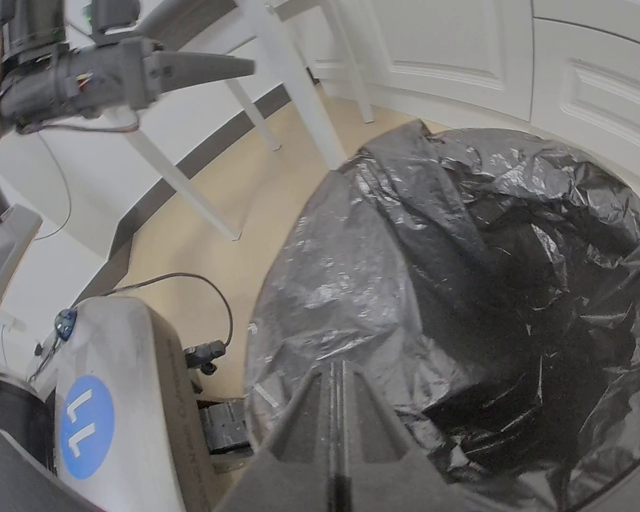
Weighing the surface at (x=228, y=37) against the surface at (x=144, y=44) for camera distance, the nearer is the surface at (x=144, y=44).
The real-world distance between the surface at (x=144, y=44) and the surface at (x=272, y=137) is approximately 70.5 cm.
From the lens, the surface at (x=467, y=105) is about 39.7 cm away.
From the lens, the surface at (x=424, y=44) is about 35.9 cm away.
